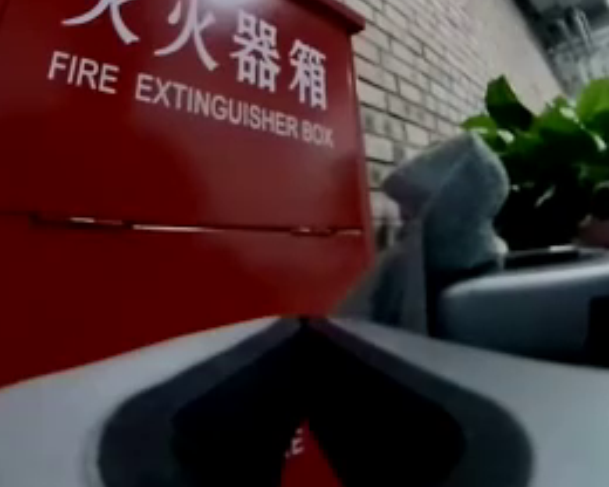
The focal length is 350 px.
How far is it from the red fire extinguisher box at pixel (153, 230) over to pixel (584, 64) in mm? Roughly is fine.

5114

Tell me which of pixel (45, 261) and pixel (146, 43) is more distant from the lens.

pixel (146, 43)

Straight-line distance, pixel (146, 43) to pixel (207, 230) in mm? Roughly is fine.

128

